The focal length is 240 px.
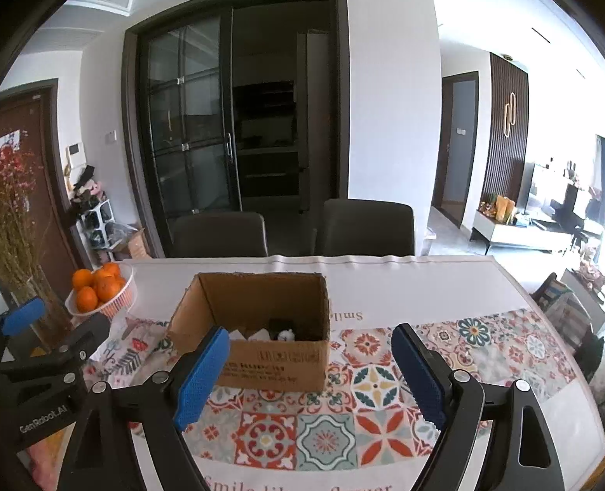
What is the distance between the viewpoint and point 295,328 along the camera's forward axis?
1.479 feet

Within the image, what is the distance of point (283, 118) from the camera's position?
3.147 meters

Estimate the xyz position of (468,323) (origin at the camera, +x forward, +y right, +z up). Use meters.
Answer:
(0.452, 0.400, -0.182)

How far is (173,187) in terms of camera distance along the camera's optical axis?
1591 millimetres

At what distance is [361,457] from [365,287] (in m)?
0.425

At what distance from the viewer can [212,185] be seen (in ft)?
5.202

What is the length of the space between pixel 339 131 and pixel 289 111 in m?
2.196

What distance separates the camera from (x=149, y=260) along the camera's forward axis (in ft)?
2.487

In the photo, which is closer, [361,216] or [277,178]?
[361,216]

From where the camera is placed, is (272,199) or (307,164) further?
(272,199)

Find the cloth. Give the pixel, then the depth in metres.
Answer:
(442,290), 0.568 metres

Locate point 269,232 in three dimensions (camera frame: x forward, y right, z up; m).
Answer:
(2.527, -0.349, 0.137)

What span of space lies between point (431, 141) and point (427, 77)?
43.9 centimetres

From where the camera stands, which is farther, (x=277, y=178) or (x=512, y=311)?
(x=277, y=178)

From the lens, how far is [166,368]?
0.382 metres

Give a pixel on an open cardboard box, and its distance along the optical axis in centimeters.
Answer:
(274, 365), 30.3 centimeters

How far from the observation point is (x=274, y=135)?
3.292 m

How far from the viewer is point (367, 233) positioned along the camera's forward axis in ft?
2.882

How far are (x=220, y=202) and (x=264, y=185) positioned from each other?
1840 millimetres
